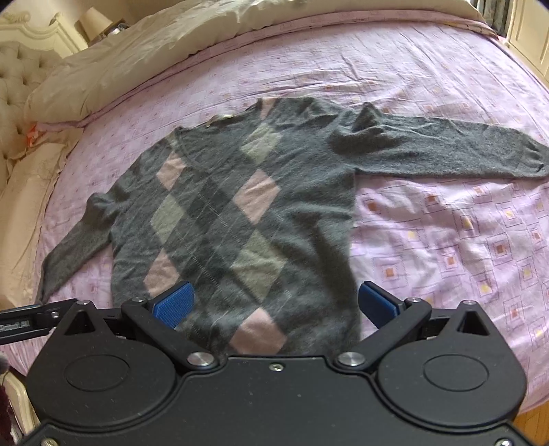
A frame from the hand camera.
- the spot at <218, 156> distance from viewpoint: 401 mm
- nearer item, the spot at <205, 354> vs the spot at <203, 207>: the spot at <205, 354>
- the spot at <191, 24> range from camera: 558 mm
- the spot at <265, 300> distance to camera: 287 mm
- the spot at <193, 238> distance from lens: 345 mm
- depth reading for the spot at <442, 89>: 349 mm
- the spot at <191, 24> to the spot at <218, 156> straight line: 537 mm
